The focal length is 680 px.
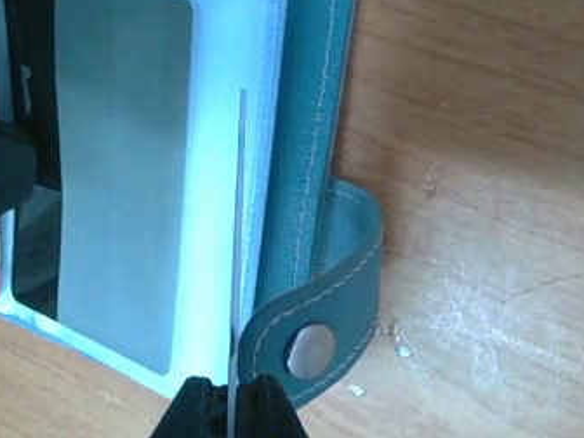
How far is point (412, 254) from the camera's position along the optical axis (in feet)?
0.465

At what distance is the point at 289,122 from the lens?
0.438 feet

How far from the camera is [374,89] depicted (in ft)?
0.433

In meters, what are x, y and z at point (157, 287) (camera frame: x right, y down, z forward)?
(-0.030, 0.015, 0.148)

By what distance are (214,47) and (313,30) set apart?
0.019m

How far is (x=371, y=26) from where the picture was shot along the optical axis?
0.128 m

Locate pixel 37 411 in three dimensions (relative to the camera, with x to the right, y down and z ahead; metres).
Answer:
(-0.075, 0.057, 0.198)

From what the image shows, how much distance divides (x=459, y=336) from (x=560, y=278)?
23 mm

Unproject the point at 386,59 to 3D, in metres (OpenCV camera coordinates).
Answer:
(0.018, -0.030, 0.129)

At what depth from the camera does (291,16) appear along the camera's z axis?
0.415 feet

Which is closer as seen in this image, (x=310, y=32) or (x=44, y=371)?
(x=310, y=32)

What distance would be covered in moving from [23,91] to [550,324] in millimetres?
121

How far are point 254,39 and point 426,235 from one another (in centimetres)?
5.2

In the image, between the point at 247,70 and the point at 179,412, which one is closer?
the point at 179,412

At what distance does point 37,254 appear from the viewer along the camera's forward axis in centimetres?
16.3

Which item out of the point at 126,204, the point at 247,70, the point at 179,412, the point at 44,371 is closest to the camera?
the point at 179,412

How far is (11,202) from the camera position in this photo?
0.504ft

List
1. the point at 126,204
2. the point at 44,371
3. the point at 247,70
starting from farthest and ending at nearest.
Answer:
1. the point at 44,371
2. the point at 126,204
3. the point at 247,70

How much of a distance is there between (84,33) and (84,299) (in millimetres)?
63

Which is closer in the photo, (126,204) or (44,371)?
(126,204)

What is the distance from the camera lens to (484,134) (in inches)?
5.06

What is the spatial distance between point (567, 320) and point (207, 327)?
0.071 m

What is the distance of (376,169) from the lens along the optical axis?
0.138 meters
